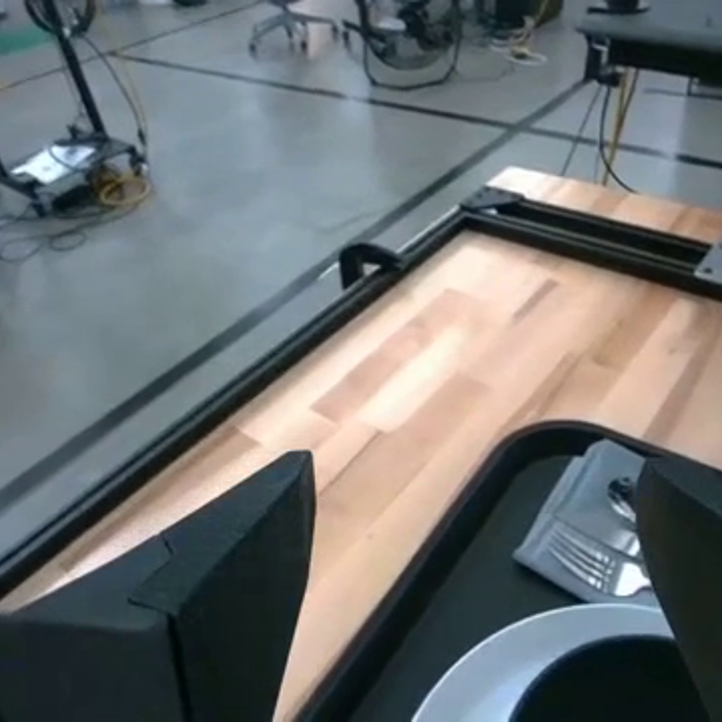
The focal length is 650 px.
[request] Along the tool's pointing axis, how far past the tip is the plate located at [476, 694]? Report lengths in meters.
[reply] 0.197 meters.
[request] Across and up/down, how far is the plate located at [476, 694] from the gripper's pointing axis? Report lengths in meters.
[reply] 0.024 meters to the right, then 0.257 meters down.
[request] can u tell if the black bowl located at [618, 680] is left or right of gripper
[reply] Right.
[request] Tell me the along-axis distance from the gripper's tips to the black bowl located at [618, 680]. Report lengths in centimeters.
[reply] 17.1 centimeters.
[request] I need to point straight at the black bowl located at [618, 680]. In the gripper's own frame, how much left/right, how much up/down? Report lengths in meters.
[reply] 0.097 meters to the right, then 0.220 meters down.
